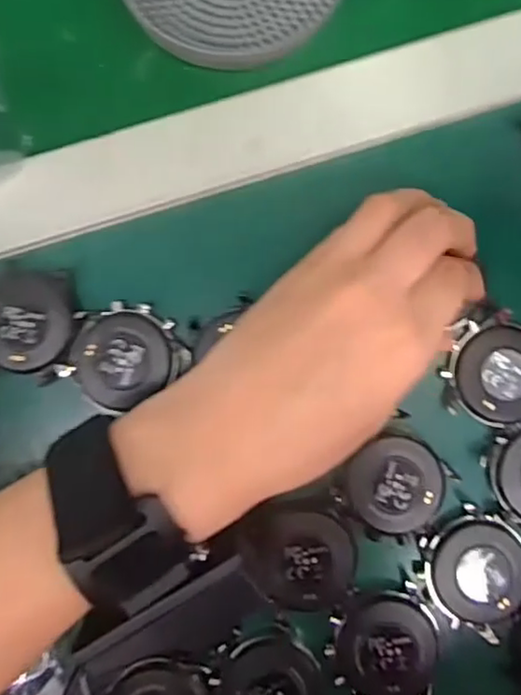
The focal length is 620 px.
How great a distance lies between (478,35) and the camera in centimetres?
26.5

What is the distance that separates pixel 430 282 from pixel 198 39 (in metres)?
0.165

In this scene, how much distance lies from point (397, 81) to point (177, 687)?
287mm

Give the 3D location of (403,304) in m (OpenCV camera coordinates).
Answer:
(0.050, -0.015, 0.213)

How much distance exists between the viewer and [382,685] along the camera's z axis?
28.2 cm

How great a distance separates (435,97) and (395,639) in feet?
0.789

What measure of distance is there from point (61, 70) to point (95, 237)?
0.277ft

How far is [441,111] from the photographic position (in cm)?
27.2

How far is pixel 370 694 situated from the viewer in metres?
0.284

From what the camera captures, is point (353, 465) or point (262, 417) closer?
point (262, 417)

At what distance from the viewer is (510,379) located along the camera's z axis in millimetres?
274

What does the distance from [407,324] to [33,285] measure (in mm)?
169

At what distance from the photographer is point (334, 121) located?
27.9cm

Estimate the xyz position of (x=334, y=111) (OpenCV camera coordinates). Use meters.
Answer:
(0.035, -0.111, 0.279)

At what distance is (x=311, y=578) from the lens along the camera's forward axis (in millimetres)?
281

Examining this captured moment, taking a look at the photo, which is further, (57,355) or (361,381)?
(57,355)

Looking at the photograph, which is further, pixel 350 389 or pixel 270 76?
pixel 270 76

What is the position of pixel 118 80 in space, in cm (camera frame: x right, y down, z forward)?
(-7.0, -13.0, 29.0)

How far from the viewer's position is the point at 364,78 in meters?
0.275

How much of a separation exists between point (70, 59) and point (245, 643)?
28.1cm

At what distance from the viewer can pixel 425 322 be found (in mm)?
212
